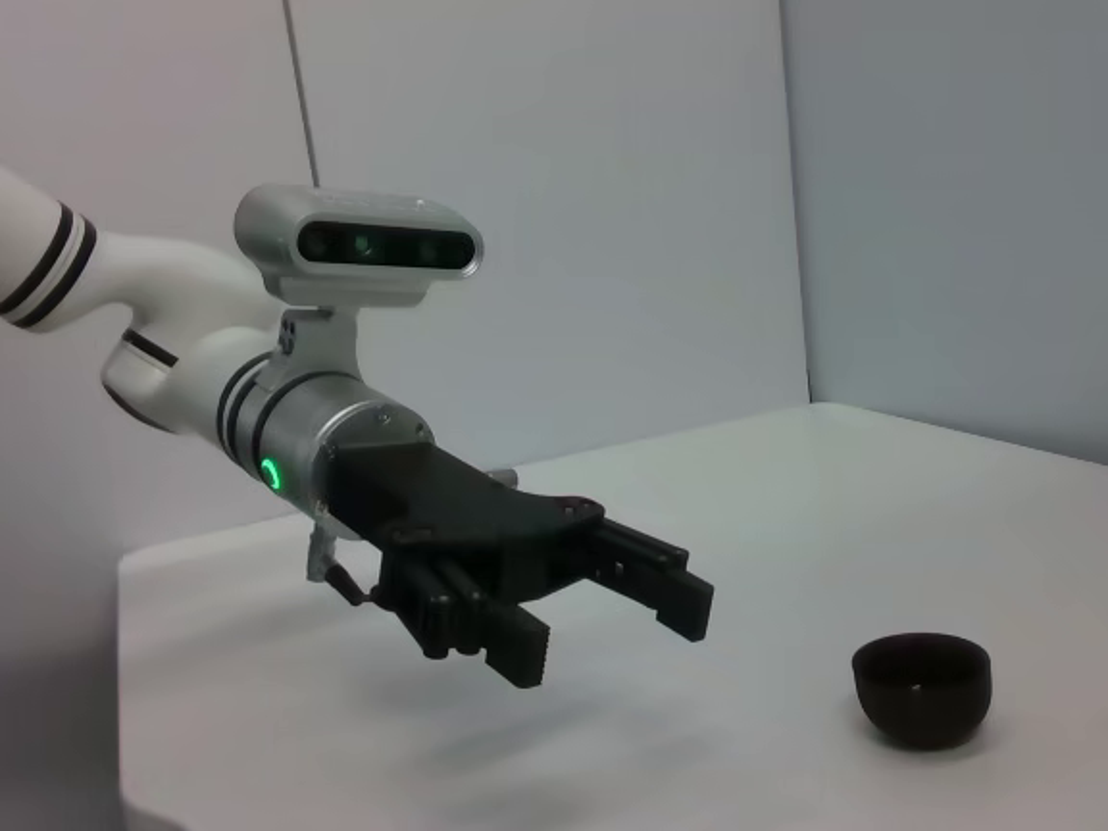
### Across, is the teacup near (924, 687) bigger than 4 inches?
No

### the depth at the teacup near (924, 687)?
That's 18.1 inches.

